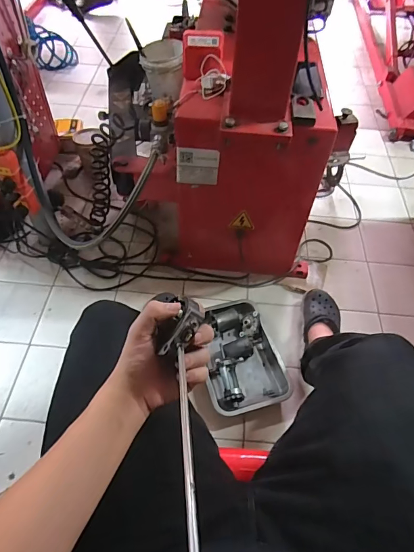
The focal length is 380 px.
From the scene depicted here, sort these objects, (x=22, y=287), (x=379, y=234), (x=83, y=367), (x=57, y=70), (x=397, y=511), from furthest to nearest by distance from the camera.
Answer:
(x=57, y=70)
(x=379, y=234)
(x=22, y=287)
(x=83, y=367)
(x=397, y=511)

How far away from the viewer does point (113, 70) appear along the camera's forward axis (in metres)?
1.263

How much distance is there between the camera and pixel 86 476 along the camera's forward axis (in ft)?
1.057

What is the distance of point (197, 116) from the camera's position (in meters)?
0.827

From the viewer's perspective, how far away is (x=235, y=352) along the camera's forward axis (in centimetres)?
101.5

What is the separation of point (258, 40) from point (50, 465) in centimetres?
74.7

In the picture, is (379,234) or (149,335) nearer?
(149,335)

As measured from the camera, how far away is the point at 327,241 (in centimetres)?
135.2

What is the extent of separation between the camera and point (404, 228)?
1438 mm

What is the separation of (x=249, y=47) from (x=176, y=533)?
773 mm

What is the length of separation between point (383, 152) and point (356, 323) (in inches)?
37.81

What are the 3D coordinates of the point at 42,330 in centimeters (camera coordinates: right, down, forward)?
(-47.7, 15.8, 109.7)

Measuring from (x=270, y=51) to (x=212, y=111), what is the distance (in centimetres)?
17.4

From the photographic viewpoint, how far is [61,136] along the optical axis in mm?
1542

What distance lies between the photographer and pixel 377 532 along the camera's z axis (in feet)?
1.189

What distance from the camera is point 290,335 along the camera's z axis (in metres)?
1.127

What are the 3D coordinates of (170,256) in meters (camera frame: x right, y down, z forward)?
(-0.121, -0.066, 1.244)

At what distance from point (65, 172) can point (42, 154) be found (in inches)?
4.16

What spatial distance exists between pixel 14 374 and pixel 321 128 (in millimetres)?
985

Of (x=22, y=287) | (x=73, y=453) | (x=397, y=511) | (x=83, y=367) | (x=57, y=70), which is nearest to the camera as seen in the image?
(x=73, y=453)

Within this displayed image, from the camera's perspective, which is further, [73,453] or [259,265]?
[259,265]

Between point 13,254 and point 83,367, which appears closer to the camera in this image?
point 83,367

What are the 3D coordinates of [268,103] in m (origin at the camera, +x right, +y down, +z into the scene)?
(0.128, -0.359, 0.787)
